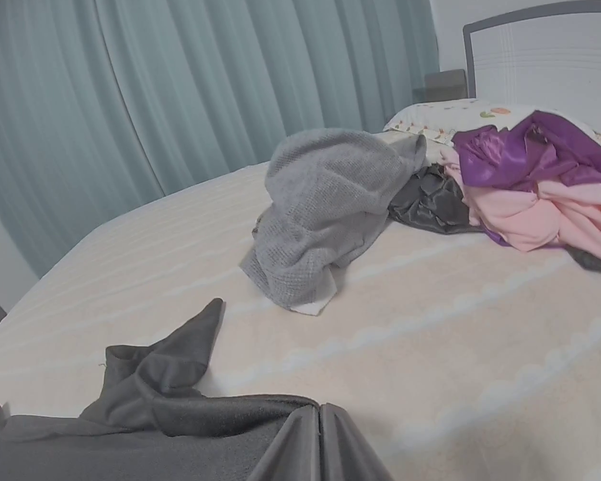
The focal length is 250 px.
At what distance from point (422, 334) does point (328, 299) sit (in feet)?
0.274

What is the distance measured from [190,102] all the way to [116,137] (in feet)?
1.611

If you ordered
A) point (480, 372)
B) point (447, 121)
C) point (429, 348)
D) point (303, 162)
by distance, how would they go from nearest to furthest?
1. point (480, 372)
2. point (429, 348)
3. point (303, 162)
4. point (447, 121)

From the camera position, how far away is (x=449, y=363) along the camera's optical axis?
5.08 inches

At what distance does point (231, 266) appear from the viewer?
12.14 inches

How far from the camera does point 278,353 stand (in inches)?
6.78

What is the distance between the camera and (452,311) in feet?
0.540

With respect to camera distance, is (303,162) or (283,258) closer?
(283,258)

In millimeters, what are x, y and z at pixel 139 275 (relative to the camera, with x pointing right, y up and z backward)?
(-272, -51, -375)

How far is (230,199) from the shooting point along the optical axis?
62.4 centimetres

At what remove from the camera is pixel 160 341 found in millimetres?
197

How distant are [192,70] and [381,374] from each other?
4.929 ft

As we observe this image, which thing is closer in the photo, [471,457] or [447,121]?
[471,457]

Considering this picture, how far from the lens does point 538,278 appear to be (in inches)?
6.37

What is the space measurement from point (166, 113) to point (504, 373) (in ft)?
5.190

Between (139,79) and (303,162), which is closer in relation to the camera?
(303,162)

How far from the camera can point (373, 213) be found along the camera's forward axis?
0.280 meters

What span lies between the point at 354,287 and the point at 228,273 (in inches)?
6.15

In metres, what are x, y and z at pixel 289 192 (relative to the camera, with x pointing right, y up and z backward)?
(-0.011, 0.044, -0.231)

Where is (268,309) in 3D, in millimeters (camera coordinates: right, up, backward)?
(-29, -62, -220)

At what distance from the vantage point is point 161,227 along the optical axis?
60.0 centimetres

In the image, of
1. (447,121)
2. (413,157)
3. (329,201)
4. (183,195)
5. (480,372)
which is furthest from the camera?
(183,195)

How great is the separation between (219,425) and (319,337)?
0.310ft
